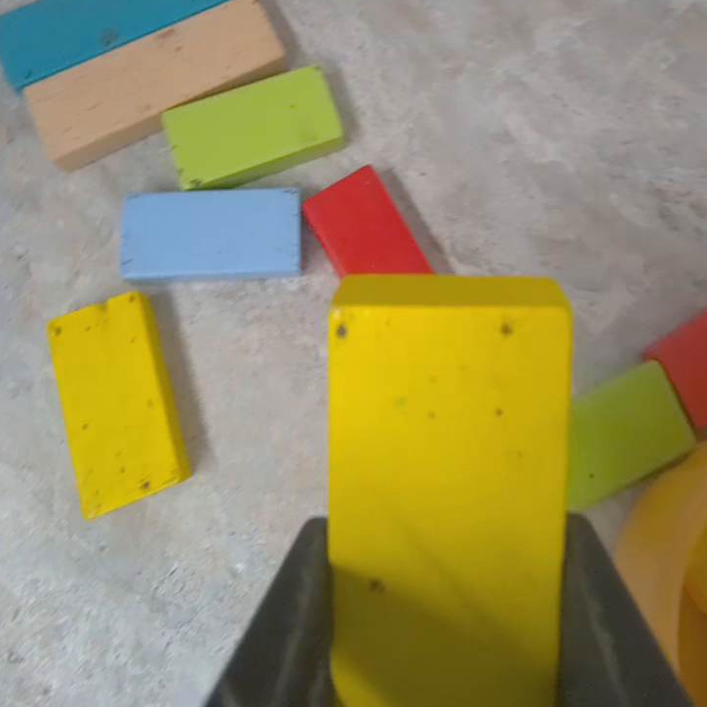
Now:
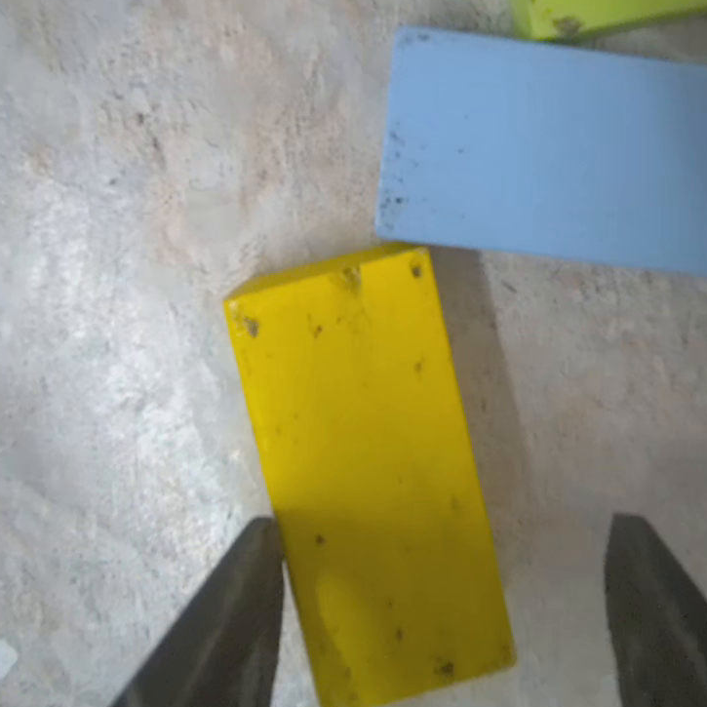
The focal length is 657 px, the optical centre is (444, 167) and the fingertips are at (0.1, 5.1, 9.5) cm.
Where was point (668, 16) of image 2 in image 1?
[245, 173]
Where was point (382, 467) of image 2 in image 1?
[115, 390]
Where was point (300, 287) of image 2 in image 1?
[80, 312]
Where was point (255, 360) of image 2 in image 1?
[58, 346]
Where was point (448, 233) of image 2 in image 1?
[149, 272]
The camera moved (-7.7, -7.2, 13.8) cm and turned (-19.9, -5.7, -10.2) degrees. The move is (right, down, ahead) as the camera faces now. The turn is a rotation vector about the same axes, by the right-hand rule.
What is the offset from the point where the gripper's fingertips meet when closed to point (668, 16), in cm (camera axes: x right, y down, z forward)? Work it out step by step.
In image 1: (245, 173)
Lens distortion: small
Corrected for the turn = (245, 173) rotated by (19.9, 5.7, 10.2) degrees = (327, -92)
Parallax in x = 327 - 668 = -341 px
Pixels from centre = 327 - 444 = -117 px
Depth = (focal length * move right - pixels from centre * move ahead) / parallax = (657 * (-7.7) - (-117) * 13.8) / (-341) = (-5058.9 - (-1614.6)) / (-341) = -3444.3 / (-341) = 10.1 cm
Right of the camera = (x - centre x) * depth / focal length = (668 - 444) * 10.1 / 657 = 3.4 cm
Down from the camera = (y - centre y) * depth / focal length = (16 - 167) * 10.1 / 657 = -2.3 cm
Offset = (right, down, depth) - fingertips = (3.4, -2.3, 10.1) - (0.1, 5.1, 9.5) = (3.3, -7.4, 0.6) cm
Would the fingertips close on that exact spot? no
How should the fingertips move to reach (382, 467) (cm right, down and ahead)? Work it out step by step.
In image 1: (115, 390)
Lens distortion: small
Corrected for the turn = (115, 390) rotated by (19.9, 5.7, 10.2) degrees = (192, 100)
Parallax in y = 100 - 467 = -367 px
Pixels from centre = 100 - 167 = -67 px
Depth = (focal length * move down - pixels from centre * move ahead) / parallax = (657 * (-7.2) - (-67) * 13.8) / (-367) = (-4730.4 - (-924.6)) / (-367) = -3805.8 / (-367) = 10.4 cm
Right of the camera ≈ -1.0 cm
Down from the camera ≈ 4.4 cm
Offset = (right, down, depth) - fingertips = (-1.0, 4.4, 10.4) - (0.1, 5.1, 9.5) = (-1.1, -0.7, 0.9) cm
Would the fingertips close on that exact spot? maybe
